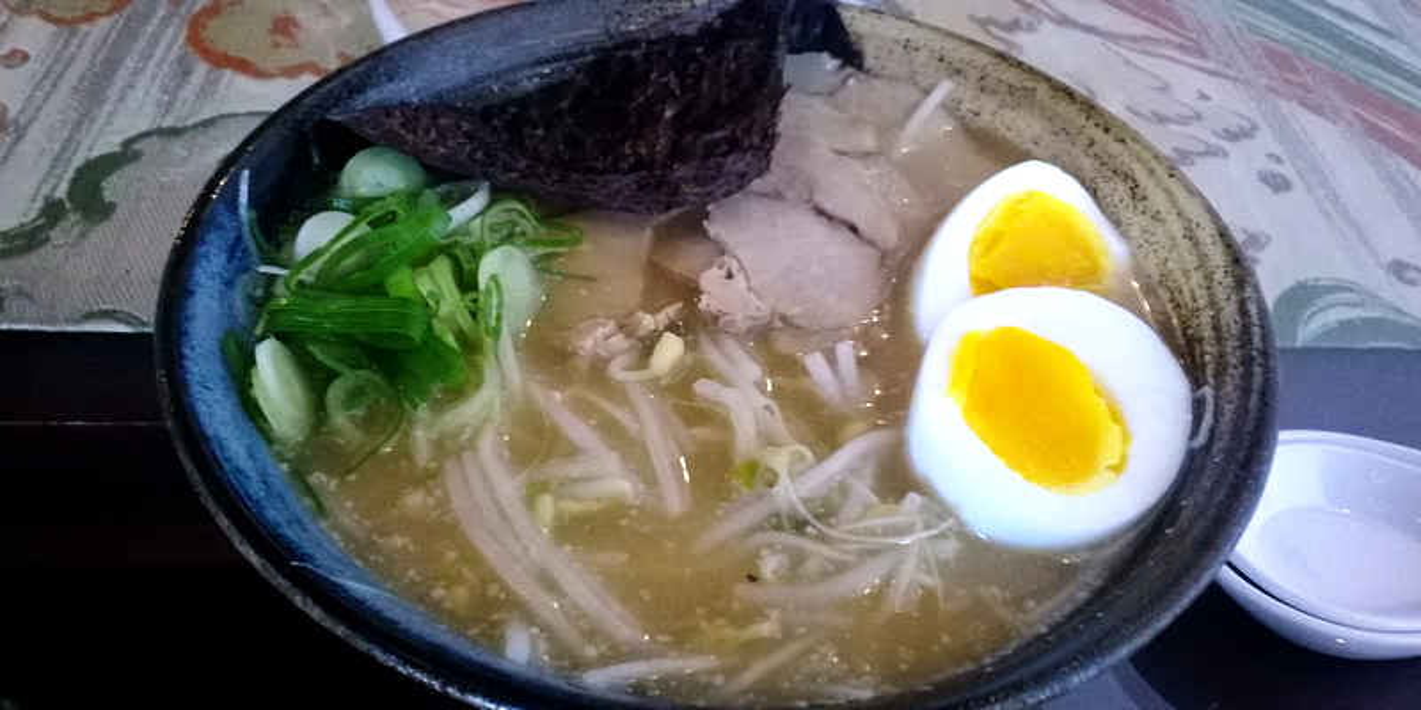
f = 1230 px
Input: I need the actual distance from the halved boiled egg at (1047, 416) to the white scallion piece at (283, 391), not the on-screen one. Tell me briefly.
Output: Around 5.2 in, point to point.
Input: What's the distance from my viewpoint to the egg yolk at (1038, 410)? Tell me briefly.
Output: The depth is 8.6 in.
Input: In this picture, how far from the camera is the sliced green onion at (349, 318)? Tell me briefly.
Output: Maybe 8.5 in.
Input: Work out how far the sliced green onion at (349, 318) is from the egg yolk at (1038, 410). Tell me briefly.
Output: My estimate is 4.8 in.
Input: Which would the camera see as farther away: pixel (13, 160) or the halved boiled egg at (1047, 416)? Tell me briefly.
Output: Pixel (13, 160) is farther.
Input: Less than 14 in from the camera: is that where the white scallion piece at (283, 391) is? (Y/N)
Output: Y.
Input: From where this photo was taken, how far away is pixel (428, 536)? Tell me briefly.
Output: Roughly 8.4 in from the viewpoint.
